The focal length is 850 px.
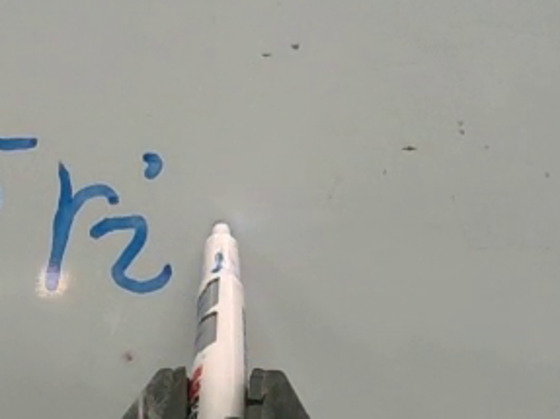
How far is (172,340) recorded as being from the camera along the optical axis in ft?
0.69

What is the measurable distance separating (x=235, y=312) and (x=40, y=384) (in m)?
0.08

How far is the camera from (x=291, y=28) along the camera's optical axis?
190mm

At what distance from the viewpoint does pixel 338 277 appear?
0.20 m

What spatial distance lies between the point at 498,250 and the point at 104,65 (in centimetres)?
10.0

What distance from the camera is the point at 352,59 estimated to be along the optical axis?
0.620 ft

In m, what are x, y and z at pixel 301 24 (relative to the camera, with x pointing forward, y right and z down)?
(0.190, 0.005, -0.040)

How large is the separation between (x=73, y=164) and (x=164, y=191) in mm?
24

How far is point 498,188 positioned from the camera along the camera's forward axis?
0.618 ft

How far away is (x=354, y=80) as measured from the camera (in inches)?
7.47

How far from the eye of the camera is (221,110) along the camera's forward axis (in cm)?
19.6

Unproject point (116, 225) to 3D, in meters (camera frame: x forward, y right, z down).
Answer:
(0.207, -0.040, 0.004)

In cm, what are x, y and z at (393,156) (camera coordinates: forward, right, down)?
(19.1, 2.5, -1.1)

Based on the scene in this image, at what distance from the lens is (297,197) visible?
0.20m

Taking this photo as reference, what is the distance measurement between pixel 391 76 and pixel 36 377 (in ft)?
0.39

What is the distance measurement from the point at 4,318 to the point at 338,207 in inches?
3.64

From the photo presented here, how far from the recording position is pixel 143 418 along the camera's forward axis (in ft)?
0.38

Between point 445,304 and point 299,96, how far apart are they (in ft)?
0.19
